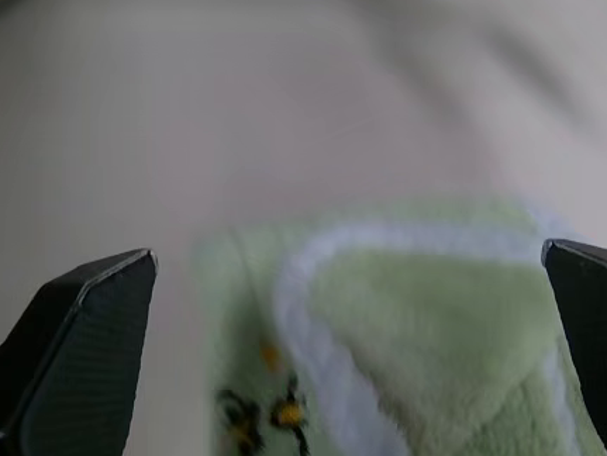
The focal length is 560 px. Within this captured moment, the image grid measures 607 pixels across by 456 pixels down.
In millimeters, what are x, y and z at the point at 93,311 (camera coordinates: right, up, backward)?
(-28, -11, -72)

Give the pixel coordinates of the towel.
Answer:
[416, 387]

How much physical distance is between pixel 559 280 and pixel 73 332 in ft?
0.261

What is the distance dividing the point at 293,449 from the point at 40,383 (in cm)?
11.4

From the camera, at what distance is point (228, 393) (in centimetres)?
16.7

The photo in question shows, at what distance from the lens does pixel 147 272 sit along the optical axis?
0.093 m

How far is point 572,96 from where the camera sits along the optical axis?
0.980ft

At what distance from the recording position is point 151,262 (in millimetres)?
95

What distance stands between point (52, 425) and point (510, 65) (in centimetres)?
30.4

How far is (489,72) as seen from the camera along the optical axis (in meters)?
0.298

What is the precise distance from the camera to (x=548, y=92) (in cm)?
29.7

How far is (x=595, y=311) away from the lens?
0.277 ft

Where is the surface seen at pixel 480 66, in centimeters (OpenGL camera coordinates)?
(9.6, 8.7, -29.9)

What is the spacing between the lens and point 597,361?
83 millimetres
